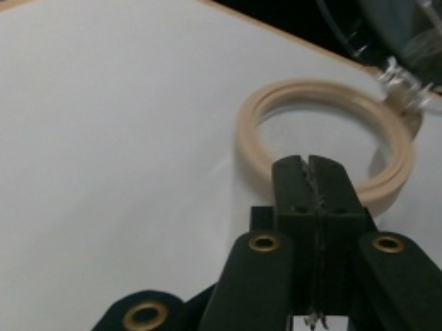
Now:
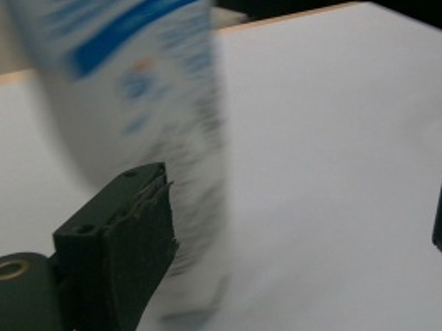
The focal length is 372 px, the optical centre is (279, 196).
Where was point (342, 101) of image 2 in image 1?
[31, 194]
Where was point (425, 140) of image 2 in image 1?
[164, 249]
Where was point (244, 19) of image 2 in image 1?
out of view
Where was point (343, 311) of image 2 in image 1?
out of view
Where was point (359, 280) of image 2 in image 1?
out of view
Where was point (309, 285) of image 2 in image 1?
out of view
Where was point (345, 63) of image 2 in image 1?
[60, 103]
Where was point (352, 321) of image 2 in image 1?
out of view
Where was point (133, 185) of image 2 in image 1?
on the gripper
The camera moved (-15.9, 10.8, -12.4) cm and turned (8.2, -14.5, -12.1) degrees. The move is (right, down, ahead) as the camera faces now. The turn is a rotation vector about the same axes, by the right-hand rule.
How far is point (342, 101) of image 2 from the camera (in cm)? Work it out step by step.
Same point in image 1: (31, 194)
Lens distortion: small
With the camera's turn undone = (31, 194) rotated by (-8.2, 14.5, 12.1) degrees = (149, 208)
Shift in x = 149 − 342 = -193 px
Pixels from centre = 149 − 279 = -130 px
Depth = (focal length × move right − pixels from centre × move ahead) ÷ shift = (372 × (-15.9) − (-130) × (-12.4)) ÷ (-193) = (-5914.8 − 1612) ÷ (-193) = -7526.8 ÷ (-193) = 39.0 cm
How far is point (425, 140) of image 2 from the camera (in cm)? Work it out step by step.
Same point in image 1: (164, 249)
Lens distortion: small
With the camera's turn undone = (164, 249) rotated by (-8.2, 14.5, 12.1) degrees = (246, 285)
Shift in x = 246 − 425 = -179 px
Pixels from centre = 246 − 279 = -33 px
Depth = (focal length × move right − pixels from centre × move ahead) ÷ shift = (372 × (-15.9) − (-33) × (-12.4)) ÷ (-179) = (-5914.8 − 409.2) ÷ (-179) = -6324 ÷ (-179) = 35.3 cm
